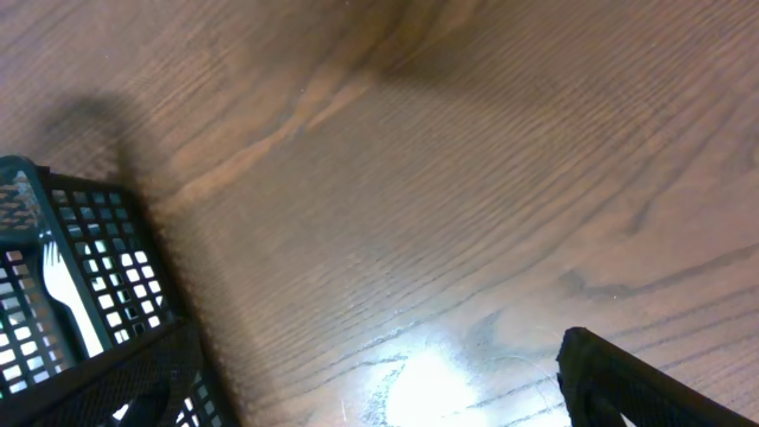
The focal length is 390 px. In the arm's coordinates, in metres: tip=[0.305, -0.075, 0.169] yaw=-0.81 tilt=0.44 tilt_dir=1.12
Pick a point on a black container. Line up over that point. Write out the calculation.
Black container: at (75, 212)
Spot straight below the gripper: (419, 257)
Error right in the picture ≈ -0.218 m
Error up in the picture ≈ 0.031 m
Picture right, in the arm's axes = (cos(yaw), sin(yaw)) = (cos(-0.81), sin(-0.81)) = (0.689, -0.724)
Picture up, in the arm's axes = (-sin(yaw), cos(yaw)) = (0.724, 0.689)
Move = error right × picture right + error up × picture up = -0.218 × (0.689, -0.724) + 0.031 × (0.724, 0.689) = (-0.128, 0.179) m
Target = tip + move = (0.305, -0.075) + (-0.128, 0.179) = (0.177, 0.104) m
Length of the move = √((-0.128)² + 0.179²) = 0.220 m
Lined up already (within 0.02 m)? 0.220 ≥ 0.02, so no
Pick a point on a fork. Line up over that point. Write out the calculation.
Fork: at (56, 278)
Spot straight below the gripper: (419, 257)
Error right in the picture ≈ -0.296 m
Error up in the picture ≈ -0.024 m
Picture right, in the arm's axes = (cos(yaw), sin(yaw)) = (cos(-0.81), sin(-0.81)) = (0.689, -0.724)
Picture up, in the arm's axes = (-sin(yaw), cos(yaw)) = (0.724, 0.689)
Move = error right × picture right + error up × picture up = -0.296 × (0.689, -0.724) + (-0.024) × (0.724, 0.689) = (-0.221, 0.198) m
Target = tip + move = (0.305, -0.075) + (-0.221, 0.198) = (0.084, 0.123) m
Length of the move = √((-0.221)² + 0.198²) = 0.297 m
Lined up already (within 0.02 m)? 0.297 ≥ 0.02, so no
